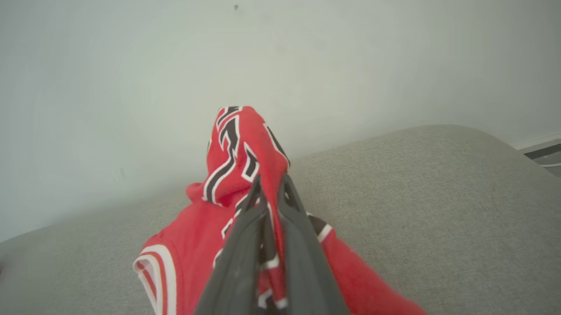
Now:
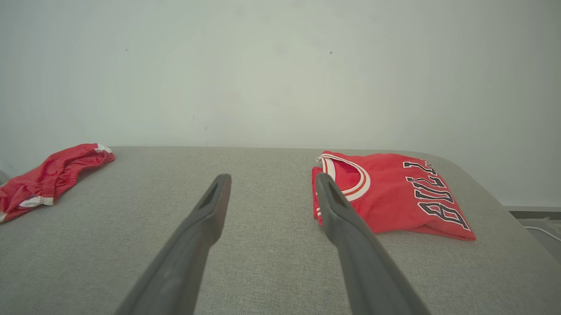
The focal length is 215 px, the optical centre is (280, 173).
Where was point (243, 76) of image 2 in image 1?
[117, 81]
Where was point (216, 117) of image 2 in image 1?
[118, 150]
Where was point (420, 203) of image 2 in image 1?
out of view
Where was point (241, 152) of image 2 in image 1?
[140, 218]
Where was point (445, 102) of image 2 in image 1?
[461, 23]
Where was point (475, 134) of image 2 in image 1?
[515, 63]
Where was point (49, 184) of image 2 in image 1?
out of view
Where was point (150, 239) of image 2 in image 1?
out of view
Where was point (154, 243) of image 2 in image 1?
out of view
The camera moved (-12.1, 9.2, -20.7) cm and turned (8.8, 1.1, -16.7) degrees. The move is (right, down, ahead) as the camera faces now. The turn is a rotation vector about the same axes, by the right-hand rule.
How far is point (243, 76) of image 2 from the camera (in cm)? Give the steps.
Match in image 1: (117, 81)
Lens distortion: small
With the camera's turn undone = (117, 81) rotated by (-8.8, -1.1, 16.7) degrees = (149, 76)
Disparity in x = 149 − 243 = -94 px
Pixels from centre = 149 − 280 = -131 px
Depth = (focal length × move right − pixels from centre × move ahead) ÷ disparity = (215 × (-12.1) − (-131) × (-20.7)) ÷ (-94) = (-2601.5 − 2711.7) ÷ (-94) = -5313.2 ÷ (-94) = 56.5 cm
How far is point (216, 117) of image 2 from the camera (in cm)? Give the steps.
Match in image 1: (118, 150)
Lens distortion: small
With the camera's turn undone = (118, 150) rotated by (-8.8, -1.1, 16.7) degrees = (124, 137)
Disparity in x = 124 − 216 = -92 px
Pixels from centre = 124 − 280 = -156 px
Depth = (focal length × move right − pixels from centre × move ahead) ÷ disparity = (215 × (-12.1) − (-156) × (-20.7)) ÷ (-92) = (-2601.5 − 3229.2) ÷ (-92) = -5830.7 ÷ (-92) = 63.4 cm
